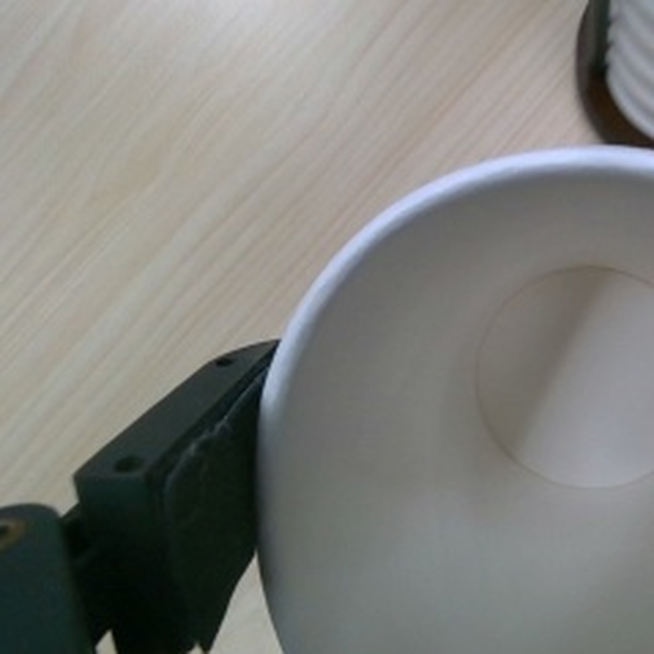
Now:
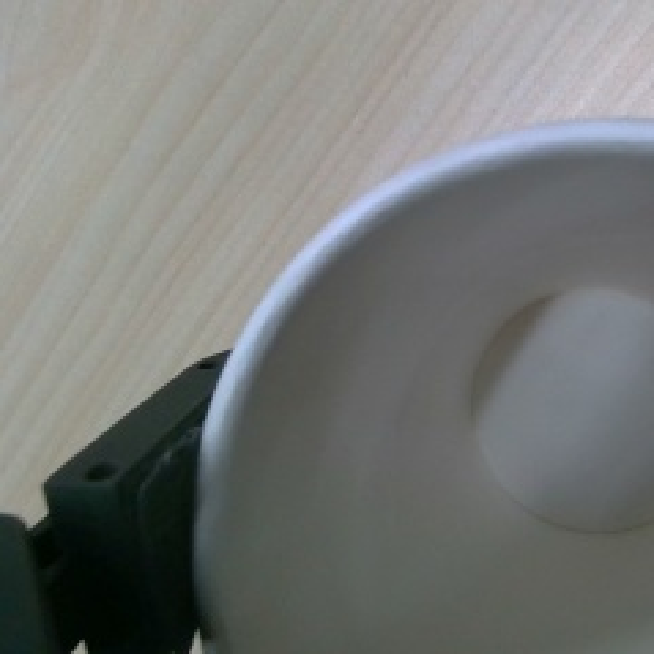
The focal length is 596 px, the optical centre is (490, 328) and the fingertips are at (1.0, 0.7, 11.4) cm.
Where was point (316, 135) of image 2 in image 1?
[308, 231]
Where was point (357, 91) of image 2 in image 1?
[339, 204]
